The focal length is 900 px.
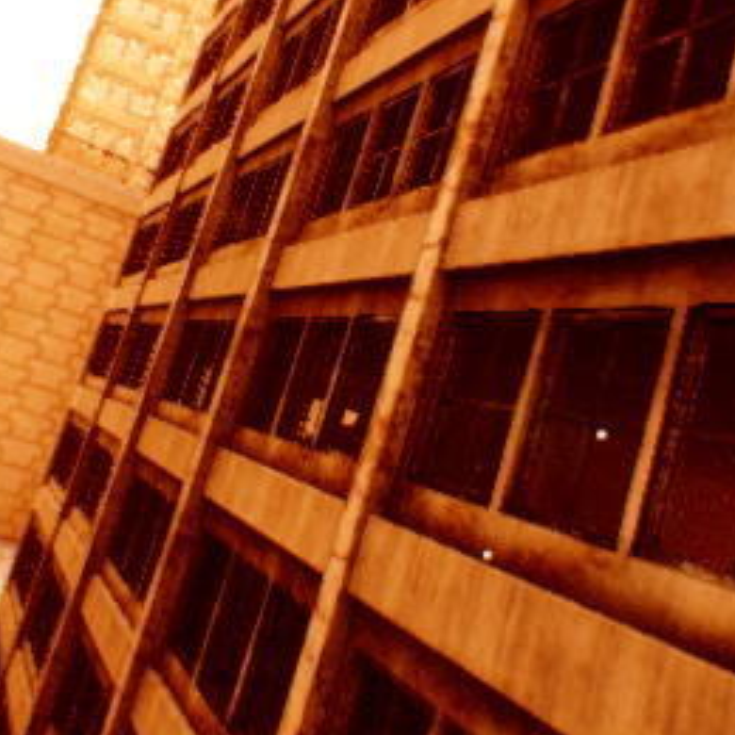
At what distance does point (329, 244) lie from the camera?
1140 centimetres

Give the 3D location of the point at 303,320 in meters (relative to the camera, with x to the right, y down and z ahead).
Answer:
(-0.87, -0.68, 11.88)

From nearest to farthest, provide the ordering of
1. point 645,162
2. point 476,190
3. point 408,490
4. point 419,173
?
point 645,162, point 408,490, point 476,190, point 419,173

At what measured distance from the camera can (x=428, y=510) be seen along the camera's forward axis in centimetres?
771

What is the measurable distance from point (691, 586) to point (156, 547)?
35.1 ft

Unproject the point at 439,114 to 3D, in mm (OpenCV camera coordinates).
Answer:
(1037, -3823, 13195)

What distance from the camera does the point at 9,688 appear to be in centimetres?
2029

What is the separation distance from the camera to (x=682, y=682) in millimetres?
4890

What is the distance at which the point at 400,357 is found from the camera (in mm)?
8550

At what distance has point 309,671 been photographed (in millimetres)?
8237

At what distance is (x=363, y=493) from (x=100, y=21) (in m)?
58.8

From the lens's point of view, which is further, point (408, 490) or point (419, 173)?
point (419, 173)

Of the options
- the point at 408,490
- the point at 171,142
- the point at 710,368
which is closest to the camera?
the point at 408,490

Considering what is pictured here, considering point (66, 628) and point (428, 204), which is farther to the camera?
point (66, 628)

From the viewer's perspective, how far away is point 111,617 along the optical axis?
1479cm

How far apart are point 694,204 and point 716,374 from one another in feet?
18.0

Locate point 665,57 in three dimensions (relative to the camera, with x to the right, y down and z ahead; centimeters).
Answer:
(326, -347, 990)

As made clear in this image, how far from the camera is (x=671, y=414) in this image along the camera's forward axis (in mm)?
5727

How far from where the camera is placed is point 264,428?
11908mm

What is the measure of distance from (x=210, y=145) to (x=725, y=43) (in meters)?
14.7

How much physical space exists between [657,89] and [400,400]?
5.28 meters

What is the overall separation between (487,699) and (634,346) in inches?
212
